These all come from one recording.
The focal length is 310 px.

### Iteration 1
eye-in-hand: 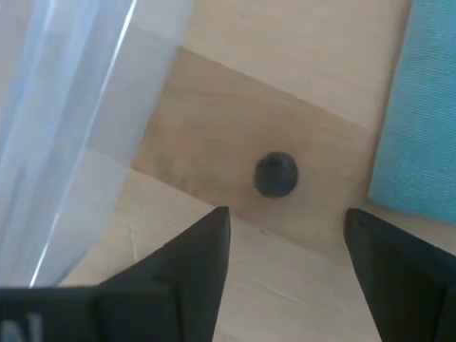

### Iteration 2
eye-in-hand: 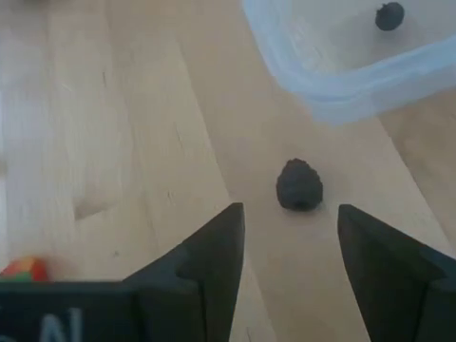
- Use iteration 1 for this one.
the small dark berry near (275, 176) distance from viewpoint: 4.0 inches.
